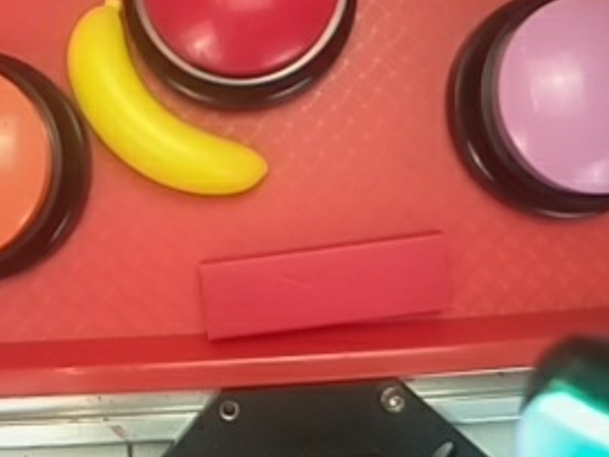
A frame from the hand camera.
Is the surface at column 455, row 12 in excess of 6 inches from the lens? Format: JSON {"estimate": true}
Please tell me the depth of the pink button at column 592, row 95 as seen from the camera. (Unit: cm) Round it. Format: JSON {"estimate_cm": 26}
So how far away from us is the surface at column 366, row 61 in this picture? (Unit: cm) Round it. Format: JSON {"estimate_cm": 29}
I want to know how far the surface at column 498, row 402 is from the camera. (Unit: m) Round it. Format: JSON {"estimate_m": 0.29}
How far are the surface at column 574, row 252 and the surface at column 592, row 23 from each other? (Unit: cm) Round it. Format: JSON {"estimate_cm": 9}
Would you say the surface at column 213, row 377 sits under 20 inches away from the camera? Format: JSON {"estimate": true}
